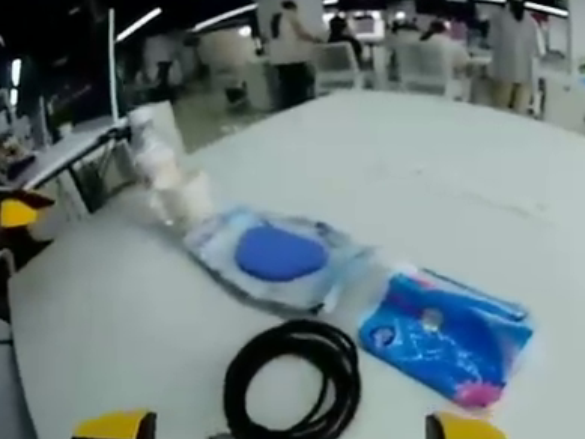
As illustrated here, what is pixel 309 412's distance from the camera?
19.2 cm

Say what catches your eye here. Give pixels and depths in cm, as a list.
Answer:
- blue printed plastic packet [448,336]: 21.8 cm

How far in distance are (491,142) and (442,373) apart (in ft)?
1.838

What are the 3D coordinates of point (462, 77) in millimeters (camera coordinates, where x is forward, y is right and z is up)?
(2307, 1466, 1291)

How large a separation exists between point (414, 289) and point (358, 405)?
0.102m

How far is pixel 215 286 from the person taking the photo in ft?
1.059

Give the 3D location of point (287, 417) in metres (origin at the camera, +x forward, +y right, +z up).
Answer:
(0.192, -0.002, -0.138)

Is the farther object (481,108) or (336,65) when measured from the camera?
(336,65)

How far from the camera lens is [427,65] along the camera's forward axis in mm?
2313

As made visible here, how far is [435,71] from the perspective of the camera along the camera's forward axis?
2.285 metres

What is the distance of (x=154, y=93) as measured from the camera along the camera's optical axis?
402.5cm

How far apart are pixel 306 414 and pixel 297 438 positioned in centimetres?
2.5

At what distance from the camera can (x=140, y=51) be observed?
3.673 m

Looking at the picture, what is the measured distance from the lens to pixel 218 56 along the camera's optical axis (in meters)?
3.887

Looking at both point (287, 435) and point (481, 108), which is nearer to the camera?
point (287, 435)

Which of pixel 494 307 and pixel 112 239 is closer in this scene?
pixel 494 307

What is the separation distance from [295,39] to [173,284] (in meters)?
3.129

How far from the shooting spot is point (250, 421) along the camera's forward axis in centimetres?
18.4
